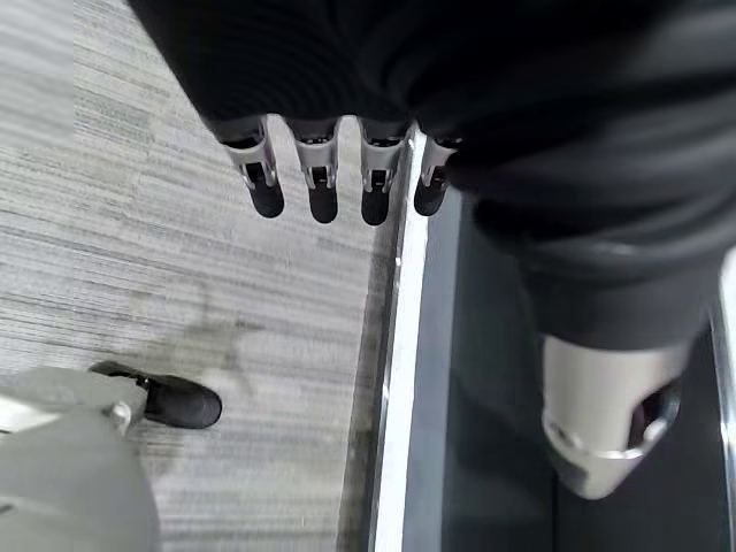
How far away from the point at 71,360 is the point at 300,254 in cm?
38.4

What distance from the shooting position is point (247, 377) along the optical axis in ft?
2.02

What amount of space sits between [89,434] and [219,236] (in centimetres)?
49.1

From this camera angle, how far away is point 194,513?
554 mm

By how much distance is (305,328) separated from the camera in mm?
671

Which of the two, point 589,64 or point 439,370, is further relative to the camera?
point 439,370

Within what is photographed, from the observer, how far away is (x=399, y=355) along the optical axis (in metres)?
0.57

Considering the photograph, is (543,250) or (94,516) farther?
(94,516)

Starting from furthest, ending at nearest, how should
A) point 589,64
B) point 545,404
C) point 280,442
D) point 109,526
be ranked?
point 280,442 > point 109,526 > point 545,404 > point 589,64

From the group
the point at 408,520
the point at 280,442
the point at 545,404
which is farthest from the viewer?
the point at 280,442

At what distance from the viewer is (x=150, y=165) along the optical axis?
614 mm

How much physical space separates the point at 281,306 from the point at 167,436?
268 mm

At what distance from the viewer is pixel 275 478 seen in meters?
0.61

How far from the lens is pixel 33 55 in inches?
22.54

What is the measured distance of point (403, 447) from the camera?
21.14 inches

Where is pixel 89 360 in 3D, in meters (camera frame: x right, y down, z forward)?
(-0.423, 0.096, 0.534)

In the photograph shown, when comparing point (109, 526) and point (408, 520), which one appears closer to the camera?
point (109, 526)

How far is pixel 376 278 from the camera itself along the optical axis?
0.75 meters

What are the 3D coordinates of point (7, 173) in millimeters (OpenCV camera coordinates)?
(-551, -184, 533)

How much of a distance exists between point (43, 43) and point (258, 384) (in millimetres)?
668

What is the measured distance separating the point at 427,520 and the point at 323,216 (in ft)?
1.71

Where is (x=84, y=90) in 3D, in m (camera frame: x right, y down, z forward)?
(-0.482, -0.341, 0.594)

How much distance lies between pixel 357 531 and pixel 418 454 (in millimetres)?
229
